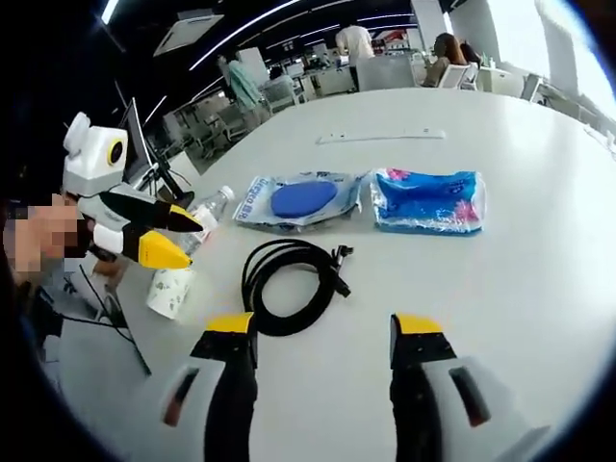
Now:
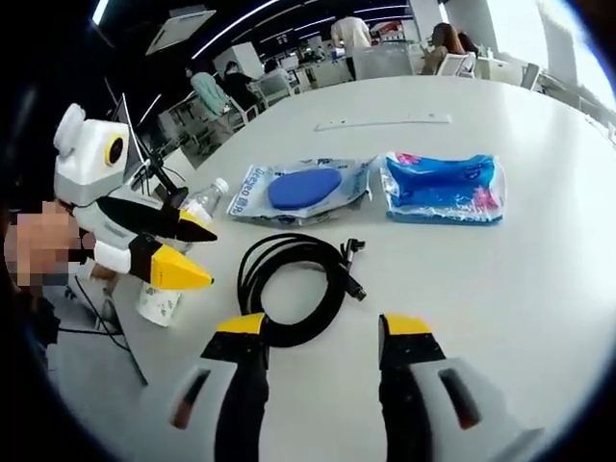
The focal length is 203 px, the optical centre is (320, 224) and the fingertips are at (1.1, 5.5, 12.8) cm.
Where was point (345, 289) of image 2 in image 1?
[335, 287]
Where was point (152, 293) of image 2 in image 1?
[162, 287]
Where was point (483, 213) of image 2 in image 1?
[463, 224]
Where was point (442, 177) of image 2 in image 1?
[427, 192]
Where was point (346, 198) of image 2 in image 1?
[340, 209]
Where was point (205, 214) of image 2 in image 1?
[212, 218]
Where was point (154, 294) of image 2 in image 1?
[164, 288]
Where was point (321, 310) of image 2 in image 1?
[313, 305]
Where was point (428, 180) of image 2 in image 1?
[414, 194]
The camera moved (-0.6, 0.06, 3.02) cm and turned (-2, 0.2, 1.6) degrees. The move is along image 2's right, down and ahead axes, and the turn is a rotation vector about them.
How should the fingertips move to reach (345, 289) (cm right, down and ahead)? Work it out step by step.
In image 1: (335, 287)
Lens distortion: too large to triangulate
Depth ≈ 15.0 cm
Right of the camera ≈ 2.0 cm
Down from the camera ≈ 5.0 cm
Offset = (right, down, depth) − fingertips = (2.0, 5.0, 15.0) − (1.1, 5.5, 12.8) = (0.9, -0.5, 2.2) cm
Would closing now pinch that exact spot? no
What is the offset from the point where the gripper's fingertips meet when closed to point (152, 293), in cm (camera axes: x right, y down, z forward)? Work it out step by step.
In image 1: (162, 287)
Lens distortion: too large to triangulate
Depth ≈ 17.1 cm
Right of the camera ≈ -20.2 cm
Down from the camera ≈ 8.2 cm
Offset = (right, down, depth) − fingertips = (-20.2, 8.2, 17.1) − (1.1, 5.5, 12.8) = (-21.3, 2.7, 4.3) cm
Would closing now pinch that exact spot? no
